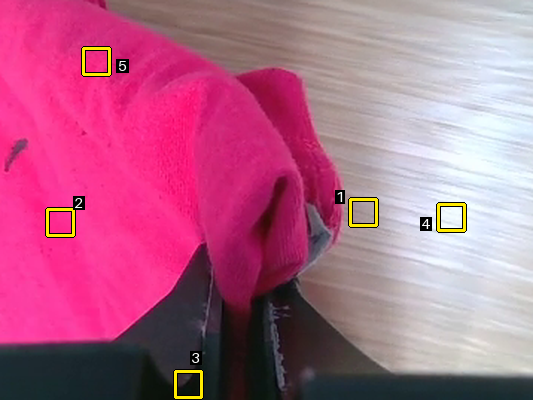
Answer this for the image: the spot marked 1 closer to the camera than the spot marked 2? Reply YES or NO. NO
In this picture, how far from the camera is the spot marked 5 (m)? It's roughly 0.151 m from the lens.
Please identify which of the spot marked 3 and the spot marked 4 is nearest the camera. The spot marked 3, by the look of it.
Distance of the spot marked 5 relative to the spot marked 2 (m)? I get 0.073 m.
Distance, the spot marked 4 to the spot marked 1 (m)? 0.034 m
